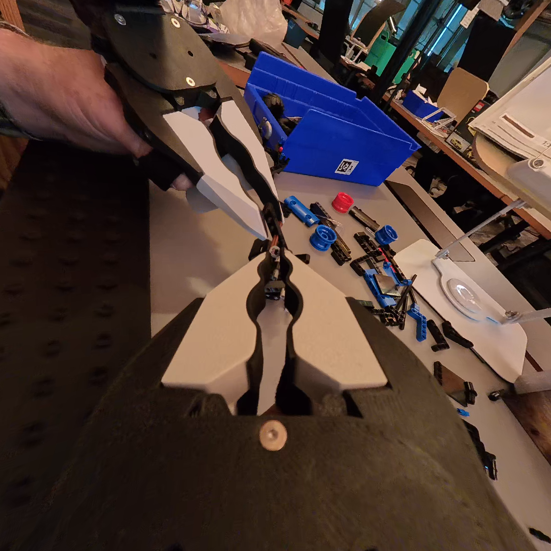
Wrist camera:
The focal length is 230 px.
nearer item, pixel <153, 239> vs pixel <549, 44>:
pixel <153, 239>
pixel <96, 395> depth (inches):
5.1
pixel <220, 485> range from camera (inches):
1.7
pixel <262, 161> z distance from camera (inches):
7.4
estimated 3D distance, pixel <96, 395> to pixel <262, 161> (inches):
7.6
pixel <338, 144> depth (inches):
15.1
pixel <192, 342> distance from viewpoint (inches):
3.0
